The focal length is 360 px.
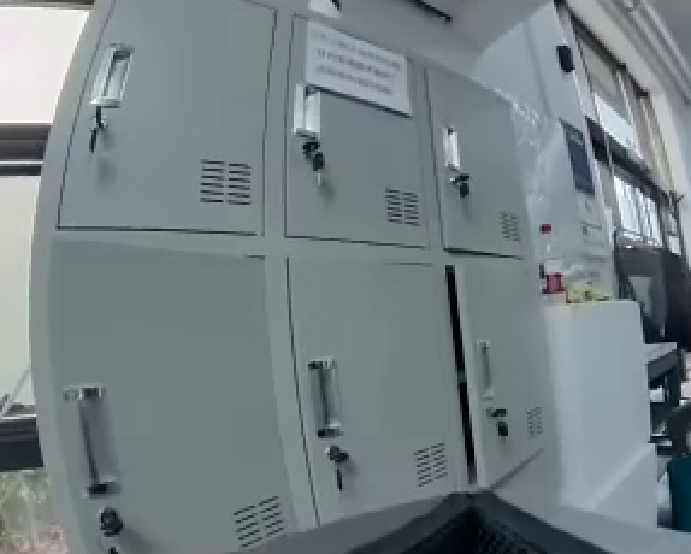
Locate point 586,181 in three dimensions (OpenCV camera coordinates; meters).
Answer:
(1.418, -0.629, 1.868)

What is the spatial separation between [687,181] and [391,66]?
5.575 metres

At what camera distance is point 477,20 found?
1.508 metres

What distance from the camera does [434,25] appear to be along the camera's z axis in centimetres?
152.4

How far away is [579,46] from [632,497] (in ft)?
13.780

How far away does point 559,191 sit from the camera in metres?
1.039

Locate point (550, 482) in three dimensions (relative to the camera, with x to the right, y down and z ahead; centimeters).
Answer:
(46.0, 49.4, 68.1)

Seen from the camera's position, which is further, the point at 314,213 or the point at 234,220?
the point at 314,213

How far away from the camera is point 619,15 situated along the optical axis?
330.2 cm

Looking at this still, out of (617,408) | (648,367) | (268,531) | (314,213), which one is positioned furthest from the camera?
(648,367)

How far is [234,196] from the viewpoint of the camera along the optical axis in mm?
529

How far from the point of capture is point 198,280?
462mm

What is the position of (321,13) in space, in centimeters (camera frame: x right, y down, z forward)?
(-7.3, -50.9, 65.9)

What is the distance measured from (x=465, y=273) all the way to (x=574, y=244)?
63.1 cm

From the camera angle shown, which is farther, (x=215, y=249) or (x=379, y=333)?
(x=379, y=333)

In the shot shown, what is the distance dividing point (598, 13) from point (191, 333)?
5305 millimetres

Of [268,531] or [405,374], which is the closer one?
[268,531]

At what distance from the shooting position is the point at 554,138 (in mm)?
1102

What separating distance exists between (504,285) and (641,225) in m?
3.435

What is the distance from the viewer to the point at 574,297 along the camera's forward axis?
34.51 inches

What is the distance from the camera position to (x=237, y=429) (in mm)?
448

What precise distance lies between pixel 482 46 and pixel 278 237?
175.1cm

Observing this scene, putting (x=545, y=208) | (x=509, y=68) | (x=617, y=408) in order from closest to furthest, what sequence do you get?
(x=617, y=408) → (x=545, y=208) → (x=509, y=68)
